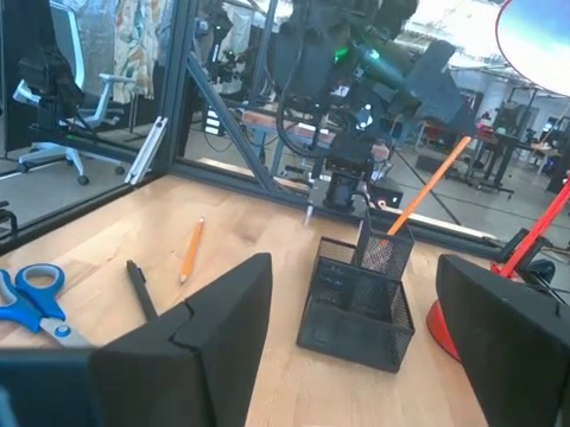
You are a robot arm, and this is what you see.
**Panning a tight window horizontally from the blue-handled scissors @ 31,308 toward the pencil @ 187,268: is that a pan to the left or right?
(A) left (B) right**
B

**Mirror the photo across its vertical centre line. From the pencil @ 187,268, which way is the blue-handled scissors @ 31,308 now, left or right?
(A) right (B) left**
A

**Suppose the planner flips the frame vertically. Which side, left or right, holds the black pen @ 134,272?
(A) left (B) right**
A

